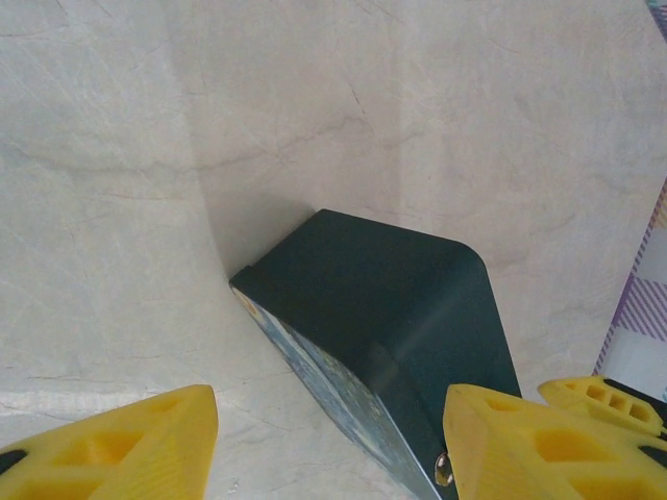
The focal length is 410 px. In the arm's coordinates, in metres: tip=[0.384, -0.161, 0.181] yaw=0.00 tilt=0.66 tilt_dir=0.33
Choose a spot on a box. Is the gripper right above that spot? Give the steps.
Box: pixel (386, 302)
Spot straight below the gripper: (150, 258)
Error right in the picture ~ 0.066 m
Error up in the picture ~ -0.007 m
Picture right, in the arm's axes = (cos(yaw), sin(yaw)) = (cos(0.00), sin(0.00)) = (1.000, 0.000)
Picture up, in the arm's axes = (-sin(yaw), cos(yaw)) = (0.000, 1.000)
Move = error right * picture right + error up * picture up = 0.066 * (1.000, 0.000) + (-0.007) * (0.000, 1.000) = (0.066, -0.007) m
Target = tip + move = (0.384, -0.161) + (0.066, -0.007) = (0.450, -0.168) m
Length of the move = sqrt(0.066**2 + (-0.007)**2) = 0.066 m
Lined up (within 0.02 m)? 0.066 >= 0.02, so no
